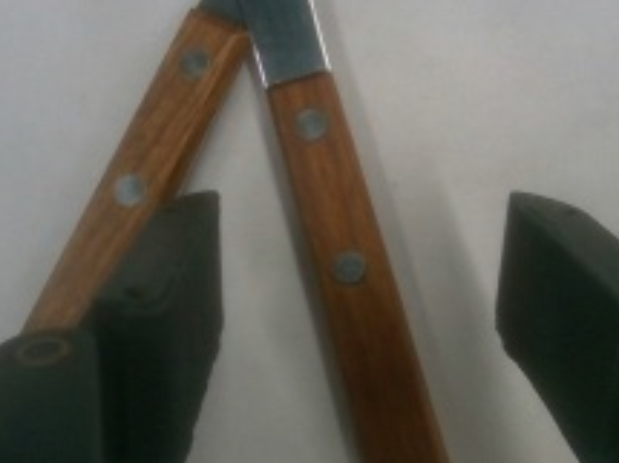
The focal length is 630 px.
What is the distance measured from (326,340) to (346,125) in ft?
0.139

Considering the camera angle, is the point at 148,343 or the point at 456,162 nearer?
the point at 148,343

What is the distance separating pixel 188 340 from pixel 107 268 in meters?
0.043

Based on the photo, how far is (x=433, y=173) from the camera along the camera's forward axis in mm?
126

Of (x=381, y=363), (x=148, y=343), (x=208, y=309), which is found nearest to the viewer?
(x=148, y=343)

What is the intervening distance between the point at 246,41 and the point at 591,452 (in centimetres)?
9.0

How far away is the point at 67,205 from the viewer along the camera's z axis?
0.414 feet

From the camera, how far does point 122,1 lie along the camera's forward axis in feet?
0.423

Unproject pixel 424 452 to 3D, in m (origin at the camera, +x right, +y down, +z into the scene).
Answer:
(0.020, 0.039, 0.113)

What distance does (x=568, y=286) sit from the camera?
0.079 metres

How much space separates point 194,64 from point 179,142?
0.050ft

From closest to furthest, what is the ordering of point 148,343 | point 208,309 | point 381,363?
point 148,343, point 208,309, point 381,363

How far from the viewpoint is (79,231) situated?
11.6cm

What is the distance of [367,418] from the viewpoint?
4.50 inches

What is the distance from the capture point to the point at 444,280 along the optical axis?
125 mm

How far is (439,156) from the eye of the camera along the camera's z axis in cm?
12.7

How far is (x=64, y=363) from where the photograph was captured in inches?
2.46

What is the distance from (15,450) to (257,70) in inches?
3.62

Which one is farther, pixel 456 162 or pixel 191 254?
pixel 456 162

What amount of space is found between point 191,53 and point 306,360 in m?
0.064

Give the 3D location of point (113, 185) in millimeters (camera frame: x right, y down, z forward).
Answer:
(-37, -9, 116)

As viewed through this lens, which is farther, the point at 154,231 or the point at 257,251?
the point at 257,251

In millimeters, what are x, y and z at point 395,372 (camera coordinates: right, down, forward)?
(16, 25, 115)
